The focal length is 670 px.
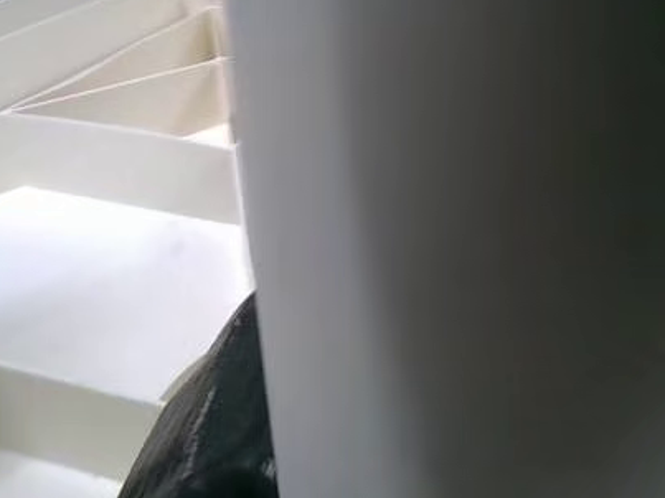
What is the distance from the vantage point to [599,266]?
4.6 cm

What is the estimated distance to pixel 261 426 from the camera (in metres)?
0.067

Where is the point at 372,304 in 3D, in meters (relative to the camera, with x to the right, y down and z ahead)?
(0.003, 0.004, 0.055)

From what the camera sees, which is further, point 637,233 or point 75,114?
point 75,114

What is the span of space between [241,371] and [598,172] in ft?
0.140

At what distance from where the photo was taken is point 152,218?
0.272m

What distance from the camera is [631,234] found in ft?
0.144

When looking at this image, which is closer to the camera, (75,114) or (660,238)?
(660,238)

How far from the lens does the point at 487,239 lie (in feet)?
0.163

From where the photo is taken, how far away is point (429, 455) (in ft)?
0.200

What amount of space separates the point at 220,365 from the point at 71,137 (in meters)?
0.252

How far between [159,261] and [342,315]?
20.2cm

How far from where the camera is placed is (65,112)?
31.3cm

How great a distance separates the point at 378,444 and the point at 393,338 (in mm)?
11

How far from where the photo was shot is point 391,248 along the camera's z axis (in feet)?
0.165

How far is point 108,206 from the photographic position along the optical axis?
28.1 cm

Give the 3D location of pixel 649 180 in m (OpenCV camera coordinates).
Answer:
(0.021, -0.004, 0.041)

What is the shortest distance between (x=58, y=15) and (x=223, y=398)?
39.2 cm

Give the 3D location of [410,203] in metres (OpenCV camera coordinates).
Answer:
(0.006, -0.003, 0.047)
